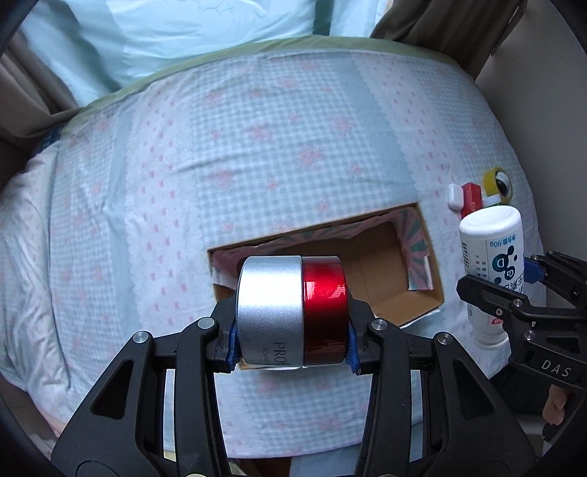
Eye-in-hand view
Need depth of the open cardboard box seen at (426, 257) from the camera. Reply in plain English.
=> Maybe 30.3 cm.
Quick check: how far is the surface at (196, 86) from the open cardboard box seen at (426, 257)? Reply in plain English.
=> That's roughly 60.5 cm.
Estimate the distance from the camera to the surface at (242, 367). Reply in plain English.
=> About 25.8 cm from the camera.
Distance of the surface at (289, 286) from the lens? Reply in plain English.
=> Somewhere near 8.2 cm.
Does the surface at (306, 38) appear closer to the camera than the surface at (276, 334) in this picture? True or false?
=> false
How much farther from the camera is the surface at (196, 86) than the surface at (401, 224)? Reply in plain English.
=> 8.4 cm.
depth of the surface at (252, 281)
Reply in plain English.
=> I'd say 8.3 cm.
